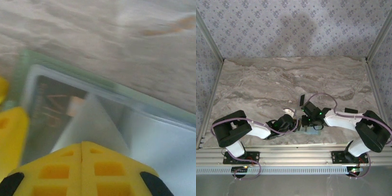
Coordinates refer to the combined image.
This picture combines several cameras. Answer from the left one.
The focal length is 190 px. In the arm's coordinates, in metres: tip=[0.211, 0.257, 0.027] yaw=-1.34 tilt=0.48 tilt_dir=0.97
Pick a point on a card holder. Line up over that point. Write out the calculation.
Card holder: pixel (165, 110)
Where the gripper would land: (86, 145)
Offset right in the picture ≈ 0.039 m
Offset up in the picture ≈ 0.020 m
Picture right, in the arm's axes = (cos(yaw), sin(yaw)) = (cos(-1.34), sin(-1.34)) = (0.229, -0.973)
Picture up, in the arm's axes = (-sin(yaw), cos(yaw)) = (0.973, 0.229)
Move = offset right × picture right + offset up × picture up = 0.039 × (0.229, -0.973) + 0.020 × (0.973, 0.229) = (0.028, -0.033) m
New position = tip + move = (0.211, 0.257) + (0.028, -0.033) = (0.239, 0.224) m
Distance to move = √(0.028² + (-0.033)²) = 0.043 m
Lined up to begin with (within 0.02 m)? 0.043 ≥ 0.02, so no
